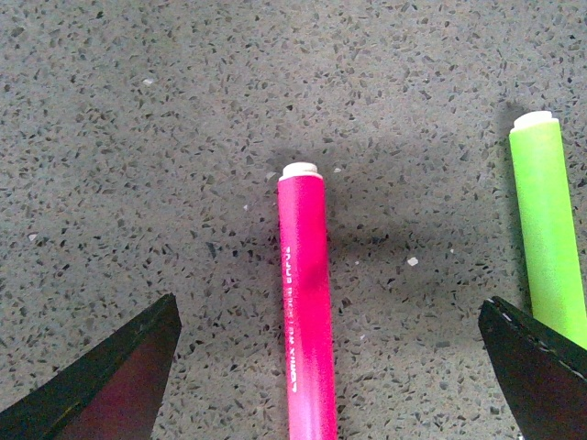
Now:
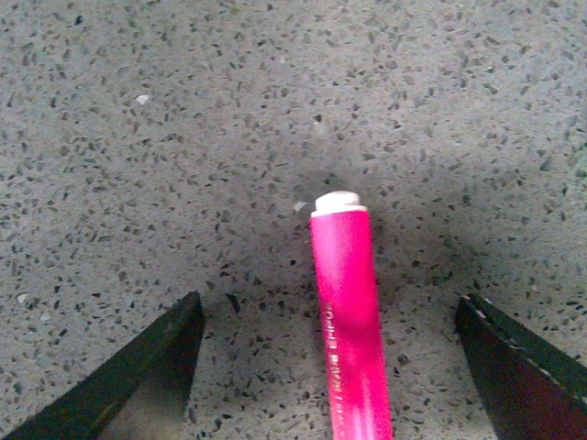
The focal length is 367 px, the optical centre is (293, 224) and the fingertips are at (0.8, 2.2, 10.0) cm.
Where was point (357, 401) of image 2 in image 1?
[306, 333]
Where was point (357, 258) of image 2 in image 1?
[312, 213]
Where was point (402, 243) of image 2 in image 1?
[350, 209]
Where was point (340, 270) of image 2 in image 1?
[298, 223]
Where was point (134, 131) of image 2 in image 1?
[139, 107]
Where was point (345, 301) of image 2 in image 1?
[301, 248]
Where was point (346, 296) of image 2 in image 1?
[302, 245]
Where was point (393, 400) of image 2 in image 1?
[337, 334]
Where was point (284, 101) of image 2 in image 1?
[264, 92]
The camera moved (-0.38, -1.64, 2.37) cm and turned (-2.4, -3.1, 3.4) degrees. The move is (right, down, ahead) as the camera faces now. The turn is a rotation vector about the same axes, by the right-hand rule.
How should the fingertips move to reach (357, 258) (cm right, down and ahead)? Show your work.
Same point in image 1: (312, 213)
Lens distortion: small
With the camera's turn undone = (312, 213) rotated by (2.4, 3.1, -3.4) degrees = (331, 196)
Parallax in y = 196 - 258 = -62 px
Pixels from centre = 196 - 224 = -28 px
Depth = (focal length * move down - pixels from centre * move ahead) / parallax = (367 * (-1.64) - (-28) * 2.37) / (-62) = (-601.88 - (-66.36)) / (-62) = -535.52 / (-62) = 8.6 cm
Right of the camera = (x - centre x) * depth / focal length = (357 - 293) * 8.6 / 367 = 1.5 cm
Down from the camera = (y - centre y) * depth / focal length = (258 - 224) * 8.6 / 367 = 0.8 cm
Offset = (right, down, depth) - fingertips = (1.5, 0.8, 8.6) - (0.8, 2.2, 10.0) = (0.7, -1.4, -1.4) cm
Is that point where the fingertips would close? no
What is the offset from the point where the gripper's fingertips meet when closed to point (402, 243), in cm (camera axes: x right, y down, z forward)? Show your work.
Same point in image 1: (350, 209)
Lens distortion: small
With the camera's turn undone = (350, 209) rotated by (2.4, 3.1, -3.4) degrees = (369, 189)
Parallax in y = 189 - 243 = -54 px
Pixels from centre = 189 - 224 = -35 px
Depth = (focal length * move down - pixels from centre * move ahead) / parallax = (367 * (-1.64) - (-35) * 2.37) / (-54) = (-601.88 - (-82.95)) / (-54) = -518.93 / (-54) = 9.6 cm
Right of the camera = (x - centre x) * depth / focal length = (402 - 293) * 9.6 / 367 = 2.9 cm
Down from the camera = (y - centre y) * depth / focal length = (243 - 224) * 9.6 / 367 = 0.5 cm
Offset = (right, down, depth) - fingertips = (2.9, 0.5, 9.6) - (0.8, 2.2, 10.0) = (2.1, -1.7, -0.4) cm
Is that point where the fingertips would close? maybe
